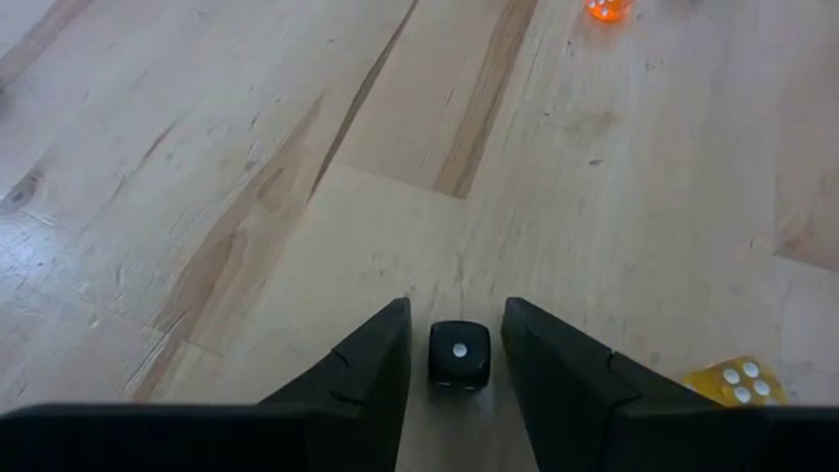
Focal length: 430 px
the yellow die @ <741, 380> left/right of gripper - Right
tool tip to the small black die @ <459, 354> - 1.6 centimeters
